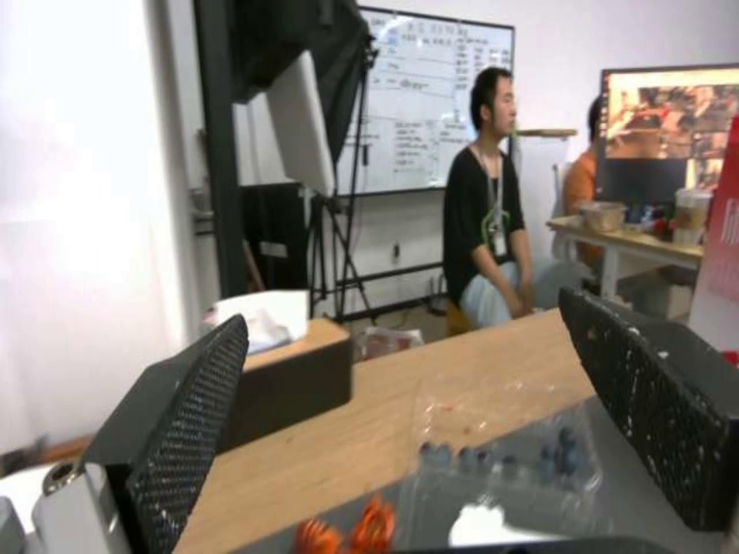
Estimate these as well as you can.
- What's the depth of the tray @ x=501, y=477 in this frame? In cm, please.
- 39.7 centimeters
- Report the depth value at the point at x=442, y=388. In cm, please.
- 54.9 centimeters
- distance from camera to the shells @ x=372, y=528? In cm, please.
- 33.3 centimeters
- does the point at x=173, y=455 sit closer to the lens than the point at x=128, y=54 does
- Yes
- how far is it the shells @ x=372, y=528 to the tray @ x=501, y=477
In cm, please.
- 15.2 centimeters
- Based on this photo, what's the distance between the point at x=173, y=455 and the point at x=329, y=110? In cm, please.
- 109.5 centimeters
- Hey, which is nearer the camera, the point at x=58, y=33 or the point at x=382, y=308?
- The point at x=58, y=33
